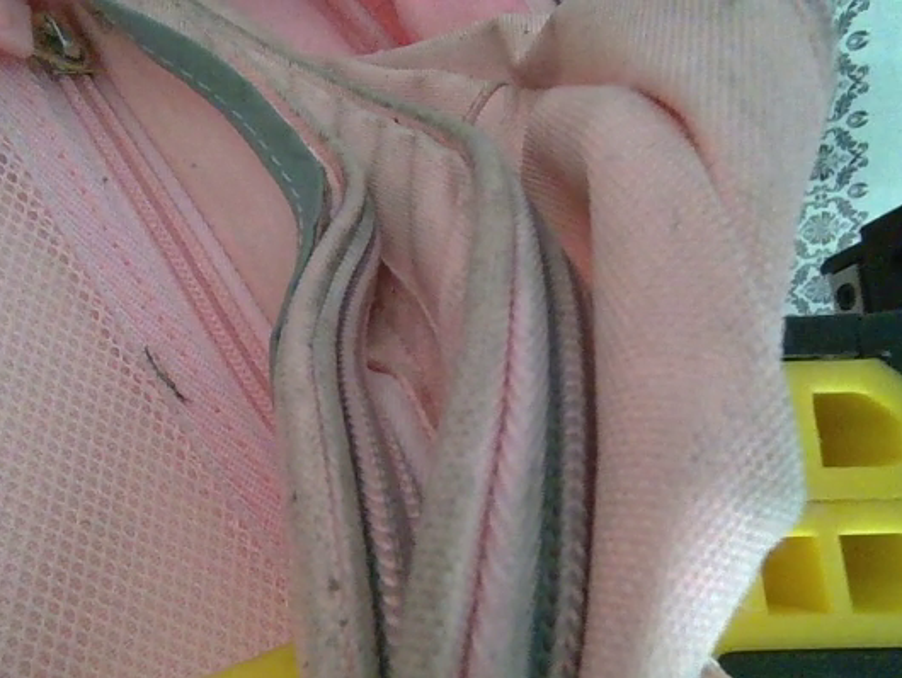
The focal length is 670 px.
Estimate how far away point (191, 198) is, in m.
0.140
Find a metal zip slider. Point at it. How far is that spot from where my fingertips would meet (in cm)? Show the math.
Where the fingertips would meet: at (433, 659), depth ≈ 9.4 cm
Metal zip slider: at (62, 51), depth ≈ 14.5 cm
Ahead = object depth − fingertip depth = 14.5 − 9.4 = 5.1 cm
Right of the fingertips ≈ -8.1 cm
Down from the fingertips ≈ -11.3 cm
Straight-line distance = √(ahead² + right² + down²) = √(5.1² + (-8.1)² + (-11.3)²) = 14.8 cm
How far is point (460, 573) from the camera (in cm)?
6.1
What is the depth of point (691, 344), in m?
0.064
